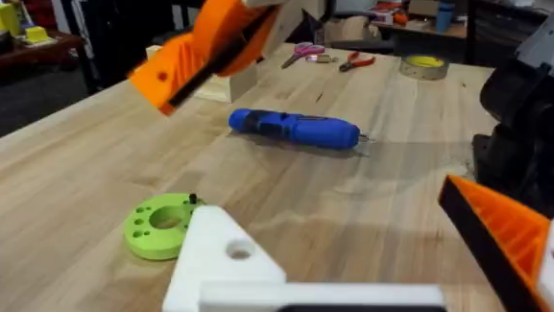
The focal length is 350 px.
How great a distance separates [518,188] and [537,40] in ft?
0.548

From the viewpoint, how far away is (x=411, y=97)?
69.4 cm

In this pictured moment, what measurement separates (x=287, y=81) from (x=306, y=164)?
32.3 centimetres

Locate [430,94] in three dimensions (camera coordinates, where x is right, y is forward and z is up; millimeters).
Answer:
(313, 707, 125)

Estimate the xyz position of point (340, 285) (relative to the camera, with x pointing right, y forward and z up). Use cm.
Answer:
(1.9, 10.5, -3.9)

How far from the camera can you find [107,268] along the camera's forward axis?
0.349 meters

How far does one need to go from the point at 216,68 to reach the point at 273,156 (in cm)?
25.8

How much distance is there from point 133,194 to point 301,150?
24.2cm

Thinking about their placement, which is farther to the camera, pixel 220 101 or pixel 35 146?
pixel 220 101

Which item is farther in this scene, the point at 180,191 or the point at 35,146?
the point at 35,146

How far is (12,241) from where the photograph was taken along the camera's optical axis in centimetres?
37.9

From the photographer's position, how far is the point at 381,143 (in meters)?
0.549

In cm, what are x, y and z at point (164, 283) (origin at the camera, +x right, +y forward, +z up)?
(-10.7, 33.3, -12.1)

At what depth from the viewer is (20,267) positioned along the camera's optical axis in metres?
0.351

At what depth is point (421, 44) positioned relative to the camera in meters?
1.991

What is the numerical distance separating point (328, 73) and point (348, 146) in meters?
0.350

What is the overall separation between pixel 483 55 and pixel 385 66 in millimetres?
775

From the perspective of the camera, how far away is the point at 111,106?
0.667m

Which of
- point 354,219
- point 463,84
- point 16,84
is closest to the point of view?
point 354,219

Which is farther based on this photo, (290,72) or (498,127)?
(290,72)

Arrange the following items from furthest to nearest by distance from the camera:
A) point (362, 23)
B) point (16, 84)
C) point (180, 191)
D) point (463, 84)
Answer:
point (16, 84)
point (362, 23)
point (463, 84)
point (180, 191)

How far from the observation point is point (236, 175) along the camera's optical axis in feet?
1.571

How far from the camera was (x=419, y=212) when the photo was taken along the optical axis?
415 millimetres
